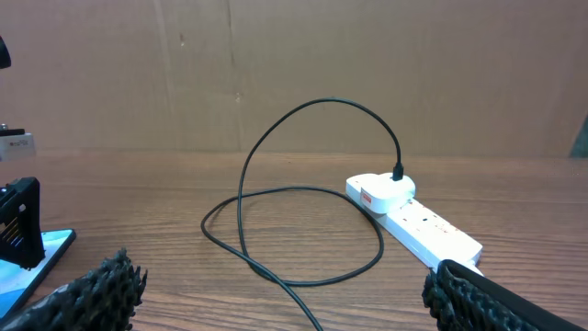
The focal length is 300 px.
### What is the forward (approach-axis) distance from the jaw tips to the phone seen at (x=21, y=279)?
0.167 m

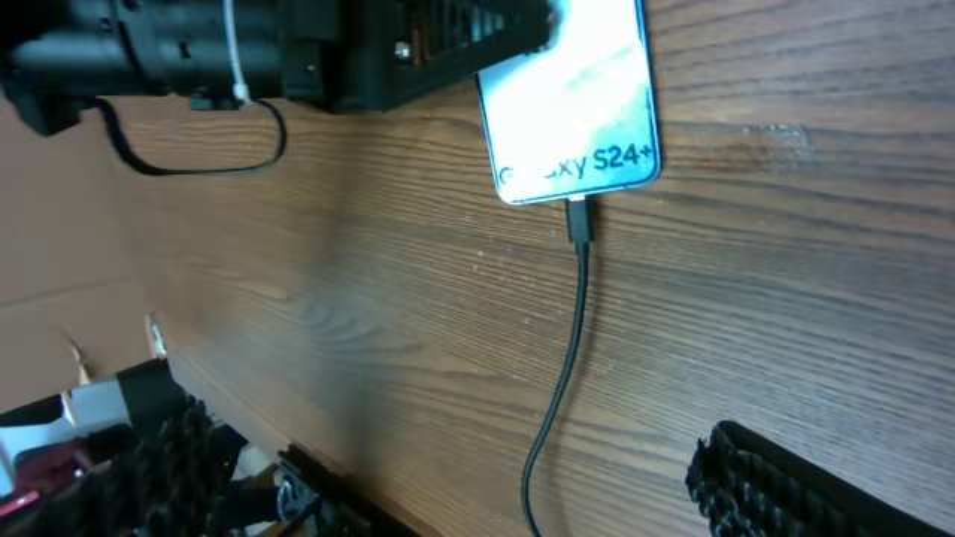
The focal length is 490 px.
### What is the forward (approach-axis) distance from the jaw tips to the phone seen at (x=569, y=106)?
0.159 m

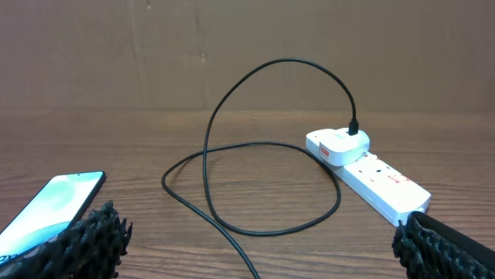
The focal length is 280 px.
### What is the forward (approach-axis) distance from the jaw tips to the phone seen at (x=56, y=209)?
0.199 m

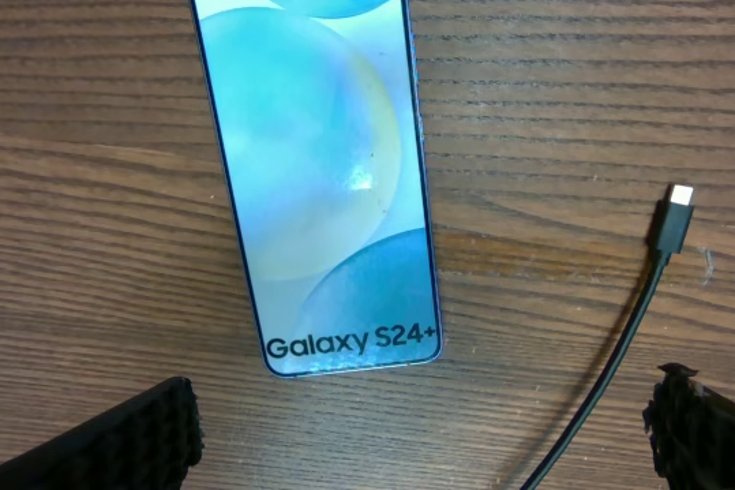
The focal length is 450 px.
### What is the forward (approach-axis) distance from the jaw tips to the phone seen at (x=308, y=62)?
0.099 m

